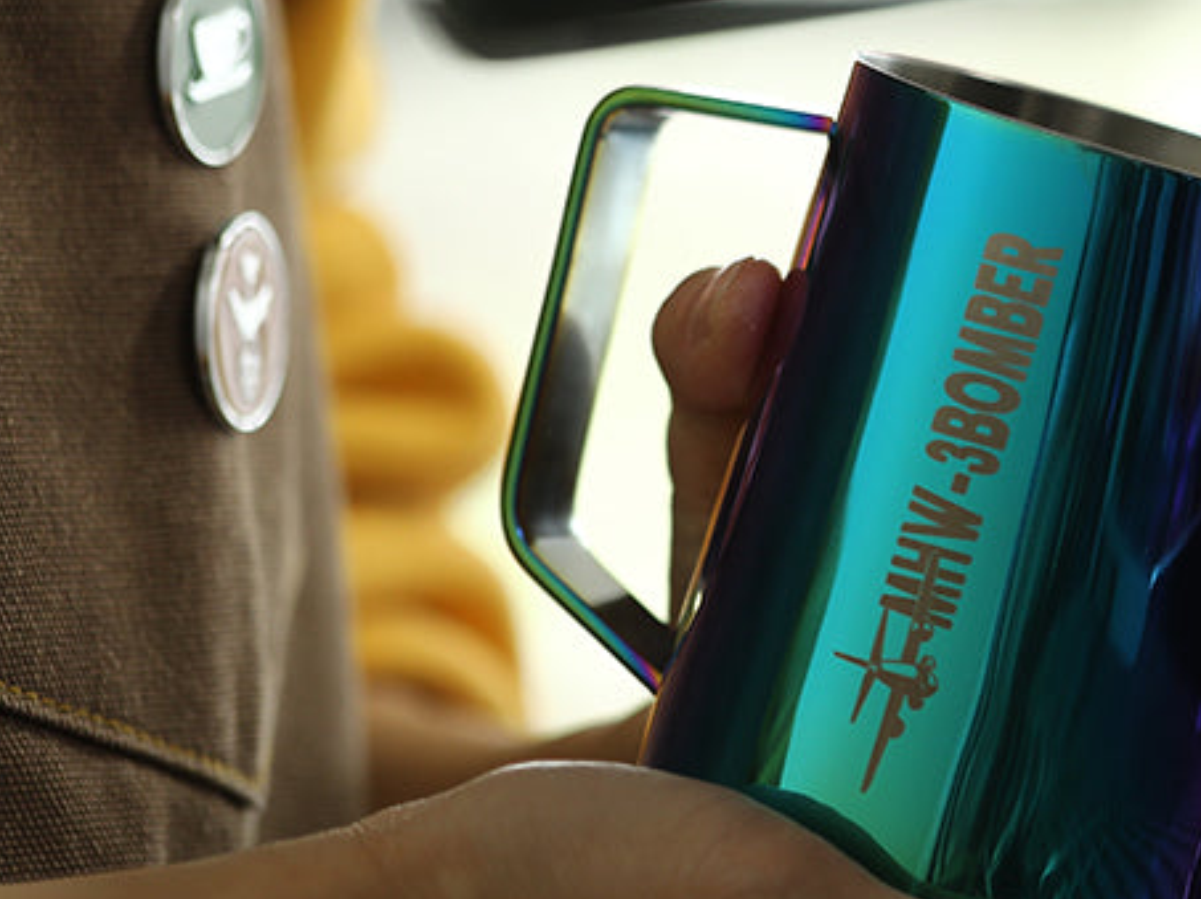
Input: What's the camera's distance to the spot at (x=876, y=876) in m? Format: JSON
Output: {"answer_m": 0.447}
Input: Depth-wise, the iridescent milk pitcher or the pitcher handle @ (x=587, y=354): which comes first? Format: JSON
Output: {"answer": "iridescent milk pitcher"}
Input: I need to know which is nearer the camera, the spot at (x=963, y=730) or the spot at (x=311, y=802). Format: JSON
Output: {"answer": "spot at (x=963, y=730)"}
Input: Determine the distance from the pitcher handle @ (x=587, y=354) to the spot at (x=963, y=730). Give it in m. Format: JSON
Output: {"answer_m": 0.093}
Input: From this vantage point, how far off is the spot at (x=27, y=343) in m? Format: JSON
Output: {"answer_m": 0.540}
